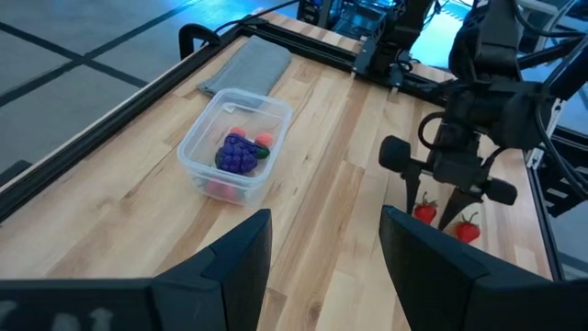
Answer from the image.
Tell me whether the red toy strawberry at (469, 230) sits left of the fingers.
no
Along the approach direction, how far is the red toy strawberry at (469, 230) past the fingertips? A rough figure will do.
30 centimetres
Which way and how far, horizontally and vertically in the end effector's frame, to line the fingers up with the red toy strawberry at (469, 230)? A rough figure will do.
right: 25 centimetres and down: 19 centimetres
